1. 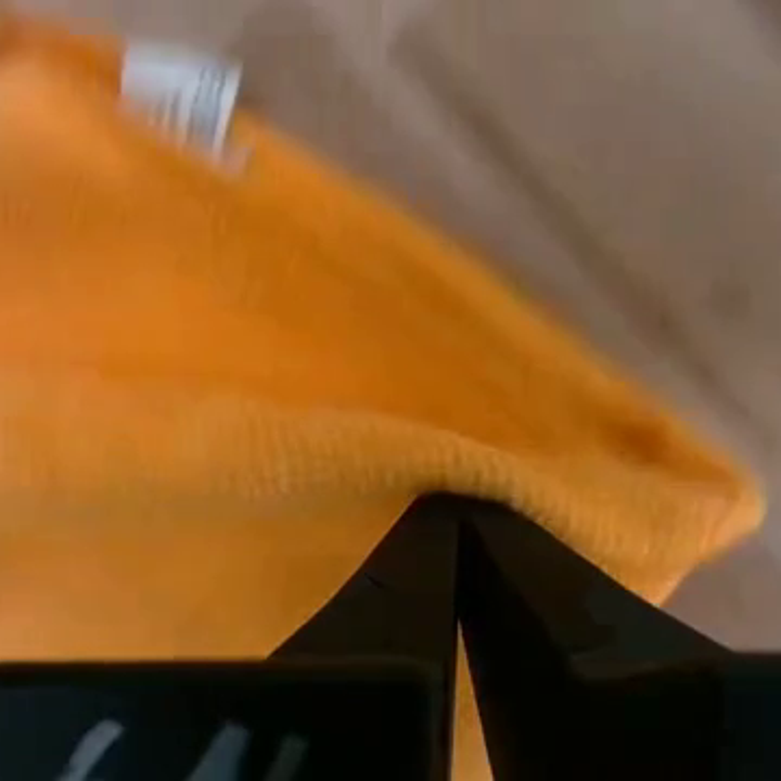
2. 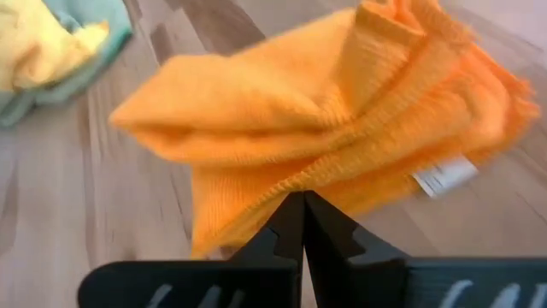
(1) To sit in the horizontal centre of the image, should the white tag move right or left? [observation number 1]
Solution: Right
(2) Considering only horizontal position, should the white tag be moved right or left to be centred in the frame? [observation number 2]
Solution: Left
